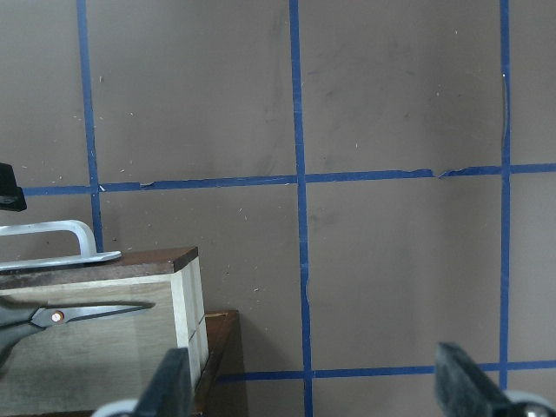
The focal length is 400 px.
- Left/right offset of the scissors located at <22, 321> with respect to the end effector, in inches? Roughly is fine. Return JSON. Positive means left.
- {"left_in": 8}
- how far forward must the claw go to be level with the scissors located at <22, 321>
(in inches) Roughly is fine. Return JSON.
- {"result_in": 6}
